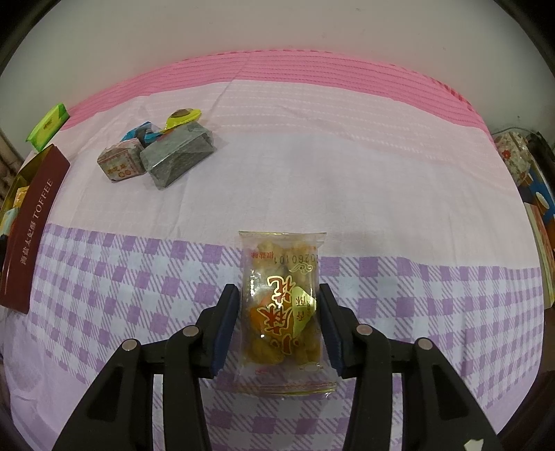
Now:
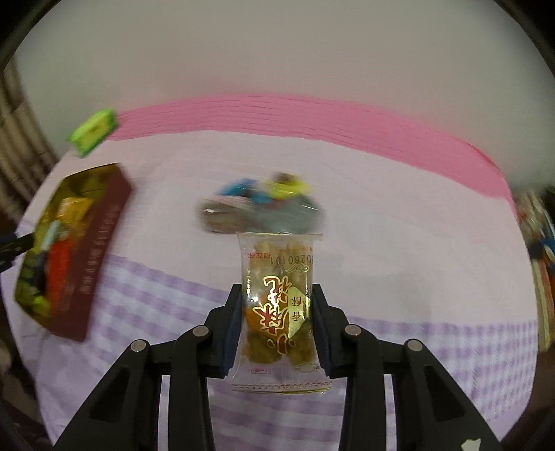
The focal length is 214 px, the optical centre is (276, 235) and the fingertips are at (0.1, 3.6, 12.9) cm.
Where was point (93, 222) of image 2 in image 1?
[30, 198]
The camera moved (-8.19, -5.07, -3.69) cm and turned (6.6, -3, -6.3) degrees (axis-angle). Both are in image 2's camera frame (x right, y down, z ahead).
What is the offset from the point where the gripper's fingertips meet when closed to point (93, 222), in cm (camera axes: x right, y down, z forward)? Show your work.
Same point in image 1: (30, 198)
Lens distortion: too large to triangulate
Depth ≈ 17.6 cm
Right of the camera ≈ -20.9 cm
Down from the camera ≈ -1.5 cm
From the fingertips = (right, down, depth) - fingertips = (-20.9, -1.5, 17.6) - (0.1, 3.6, 12.9) = (-21.0, -5.1, 4.7) cm
Between the fingers? no
